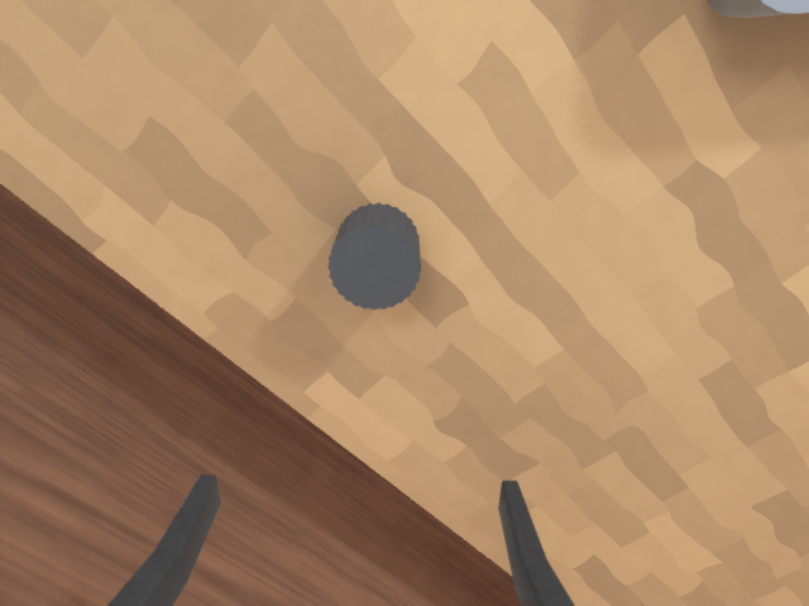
1. With respect to the gripper, is the spot at (195, 602) located on the left or on the right?
Easy: left.
2. How far left or right of the fingertips is the spot at (765, 20)?
It comes to 14.4 cm to the right.
3. What lateral correction lines the TCP up with the spot at (322, 57)?
Should be 2.0 cm to the left.
4. how far is the hand from the cap at the finger tips
Around 9.6 cm, I'd say.
5. you need to point at the spot at (195, 602) - up or down in your camera picture?
Down, toward the spot at (195, 602).
6. how much further forward from fingertips to the spot at (765, 20)
The spot at (765, 20) is 11.9 cm ahead.
